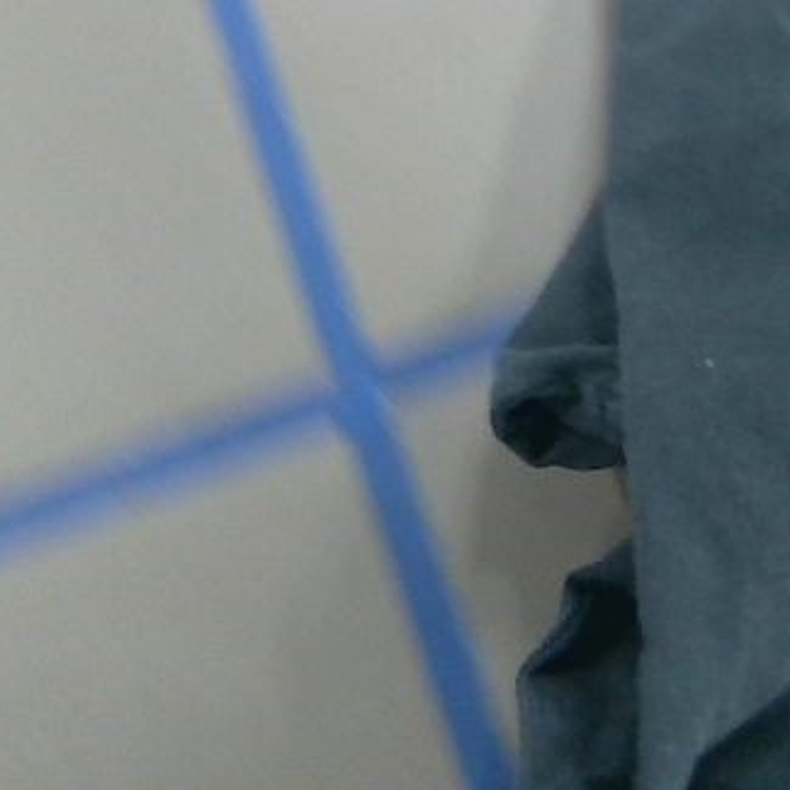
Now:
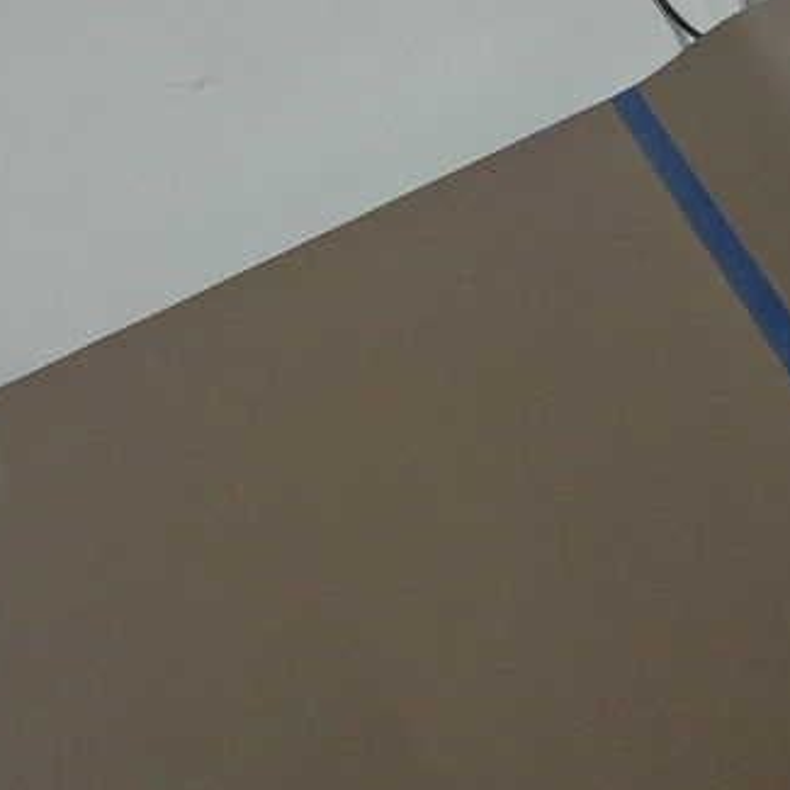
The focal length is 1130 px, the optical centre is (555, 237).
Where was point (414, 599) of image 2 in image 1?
out of view
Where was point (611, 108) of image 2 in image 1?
out of view
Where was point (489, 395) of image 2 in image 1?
out of view
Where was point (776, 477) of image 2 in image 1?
out of view
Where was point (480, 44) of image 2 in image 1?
out of view
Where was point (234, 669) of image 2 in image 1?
out of view
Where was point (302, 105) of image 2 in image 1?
out of view
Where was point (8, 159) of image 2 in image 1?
out of view
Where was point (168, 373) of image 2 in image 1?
out of view
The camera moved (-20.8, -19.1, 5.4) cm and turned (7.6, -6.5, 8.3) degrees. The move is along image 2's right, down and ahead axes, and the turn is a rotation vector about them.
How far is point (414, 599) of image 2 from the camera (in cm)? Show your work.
Same point in image 1: out of view, so can't triangulate
Estimated depth ≈ 31.0 cm
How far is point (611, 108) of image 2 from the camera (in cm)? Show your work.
Same point in image 1: out of view, so can't triangulate
Estimated depth ≈ 38.3 cm
